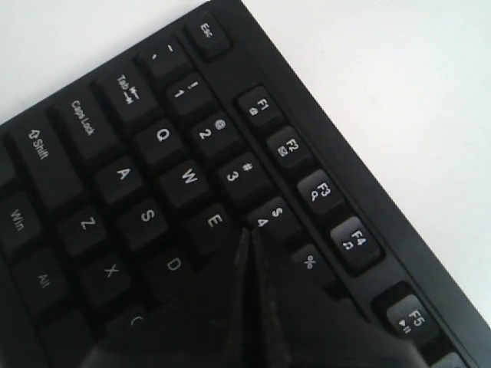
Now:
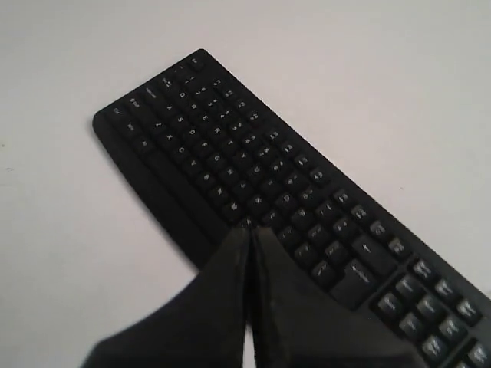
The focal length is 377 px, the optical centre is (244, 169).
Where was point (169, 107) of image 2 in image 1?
[125, 171]
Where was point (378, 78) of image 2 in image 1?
out of view
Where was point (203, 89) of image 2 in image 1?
[220, 124]
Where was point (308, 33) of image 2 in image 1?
out of view
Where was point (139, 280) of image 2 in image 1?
out of view
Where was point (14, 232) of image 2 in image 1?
out of view
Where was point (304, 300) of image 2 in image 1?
on the gripper
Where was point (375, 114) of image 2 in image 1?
out of view
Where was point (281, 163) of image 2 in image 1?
out of view
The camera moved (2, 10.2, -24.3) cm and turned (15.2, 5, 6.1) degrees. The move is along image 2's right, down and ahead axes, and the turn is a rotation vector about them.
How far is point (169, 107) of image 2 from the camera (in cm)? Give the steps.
In image 1: (125, 171)
Lens distortion: small
With the camera's turn undone = (125, 171) rotated by (-15.2, -5, -6.1) degrees = (88, 291)
Shift in y = 291 - 107 = 184 px
Pixels from centre = 291 - 169 = 122 px
Depth = (focal length × move down - pixels from centre × move ahead) / shift = (377 × 10.2 - 122 × (-24.3)) / 184 = (3845.4 - (-2964.6)) / 184 = 6810 / 184 = 37.0 cm
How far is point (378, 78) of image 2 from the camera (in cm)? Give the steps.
In image 1: out of view, so can't triangulate
Estimated depth ≈ 40.7 cm
